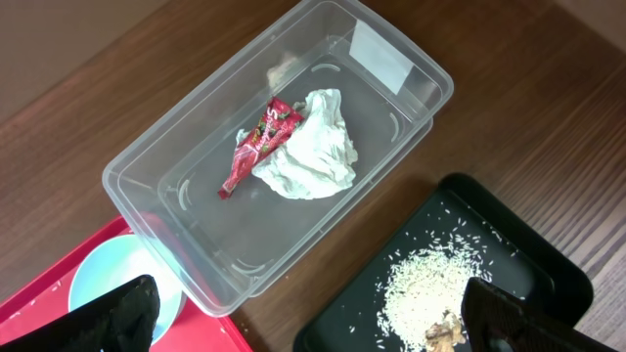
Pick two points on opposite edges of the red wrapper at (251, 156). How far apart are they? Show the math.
Physical size ≈ 13.6 cm
Opposite edges: (221, 196), (289, 106)
Apparent size = √((289 − 221)² + (196 − 106)²) = 113 px
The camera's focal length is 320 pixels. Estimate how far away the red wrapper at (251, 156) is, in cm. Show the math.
Depth = focal length × physical size ÷ apparent size = 320 × 13.6 ÷ 113 = 38.5 cm
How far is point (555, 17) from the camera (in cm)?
44.8
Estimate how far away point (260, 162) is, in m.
0.382
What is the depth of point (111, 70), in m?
0.455
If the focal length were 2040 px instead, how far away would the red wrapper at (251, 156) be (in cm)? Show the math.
Depth = focal length × physical size ÷ apparent size = 2040 × 13.6 ÷ 113 = 245.5 cm
